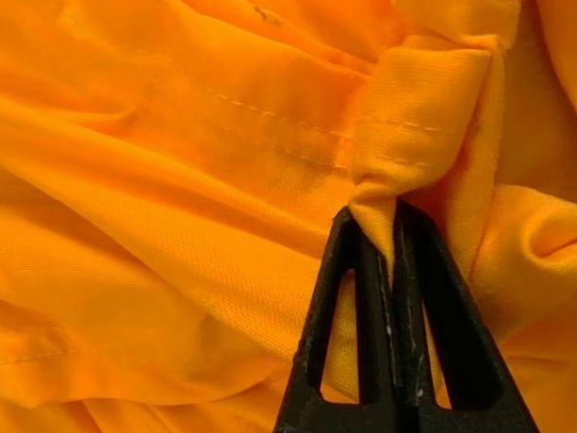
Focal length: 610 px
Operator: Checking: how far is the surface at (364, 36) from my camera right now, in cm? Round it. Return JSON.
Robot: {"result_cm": 13}
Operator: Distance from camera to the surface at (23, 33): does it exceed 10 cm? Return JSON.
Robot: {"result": true}
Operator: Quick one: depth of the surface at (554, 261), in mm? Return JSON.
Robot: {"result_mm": 104}
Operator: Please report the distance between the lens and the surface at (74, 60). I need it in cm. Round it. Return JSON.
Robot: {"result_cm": 15}
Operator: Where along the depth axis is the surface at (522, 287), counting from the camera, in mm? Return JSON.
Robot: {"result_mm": 106}
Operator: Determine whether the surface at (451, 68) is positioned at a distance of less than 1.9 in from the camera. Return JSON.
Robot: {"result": false}
